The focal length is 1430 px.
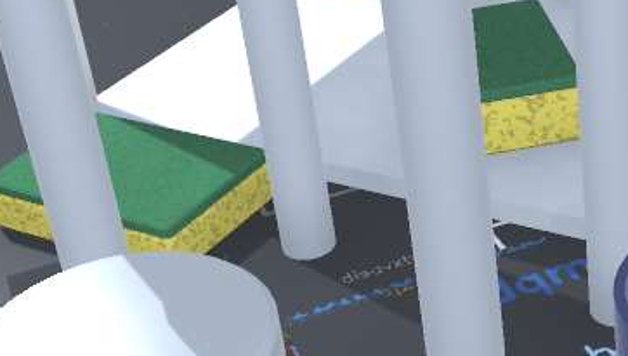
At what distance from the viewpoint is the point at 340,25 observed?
0.789m

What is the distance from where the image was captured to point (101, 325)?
1.220 ft

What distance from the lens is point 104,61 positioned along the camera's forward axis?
818 mm

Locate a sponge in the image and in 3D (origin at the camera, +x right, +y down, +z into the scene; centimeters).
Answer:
(524, 79), at (9.3, -4.4, 62.9)

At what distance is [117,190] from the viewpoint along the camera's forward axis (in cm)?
63.2

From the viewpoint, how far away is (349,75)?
73.3 cm

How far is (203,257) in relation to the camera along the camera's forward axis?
393 millimetres
